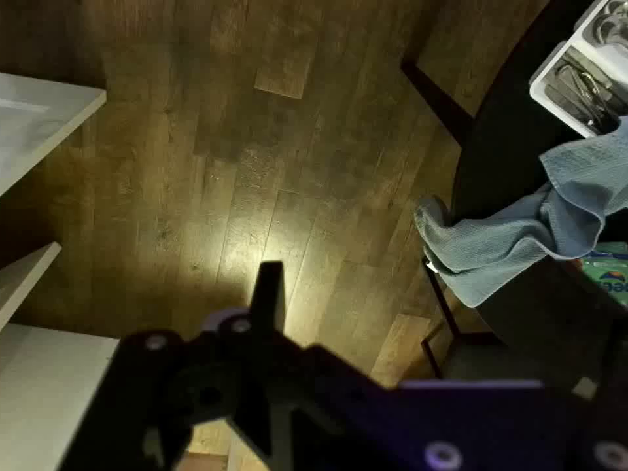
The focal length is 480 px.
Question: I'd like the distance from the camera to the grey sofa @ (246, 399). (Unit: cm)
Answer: not in frame

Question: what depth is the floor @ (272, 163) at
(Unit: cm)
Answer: 147

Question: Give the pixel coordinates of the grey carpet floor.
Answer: no grey carpet floor visible

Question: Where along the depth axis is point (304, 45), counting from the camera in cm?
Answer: 130

